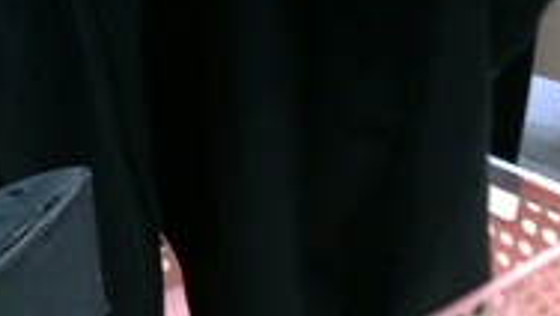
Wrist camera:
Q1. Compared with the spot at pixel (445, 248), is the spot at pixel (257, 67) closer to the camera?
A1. Yes.

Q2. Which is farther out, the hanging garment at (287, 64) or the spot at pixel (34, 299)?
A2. The hanging garment at (287, 64).

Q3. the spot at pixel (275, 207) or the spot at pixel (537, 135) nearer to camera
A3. The spot at pixel (275, 207).

